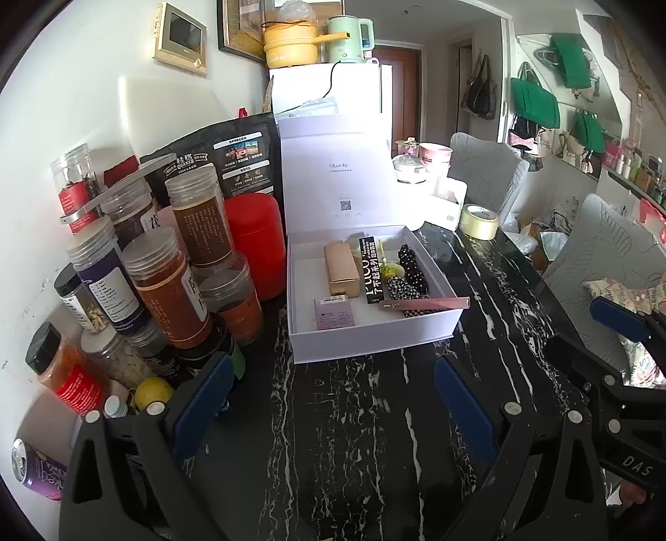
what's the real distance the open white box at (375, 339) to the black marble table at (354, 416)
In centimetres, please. 9.7 centimetres.
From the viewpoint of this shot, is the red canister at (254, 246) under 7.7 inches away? No.
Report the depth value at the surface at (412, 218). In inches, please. 20.7 inches.
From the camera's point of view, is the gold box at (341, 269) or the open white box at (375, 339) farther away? The gold box.
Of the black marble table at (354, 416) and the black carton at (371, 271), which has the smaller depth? The black marble table.
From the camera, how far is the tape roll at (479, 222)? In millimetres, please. 510 millimetres.
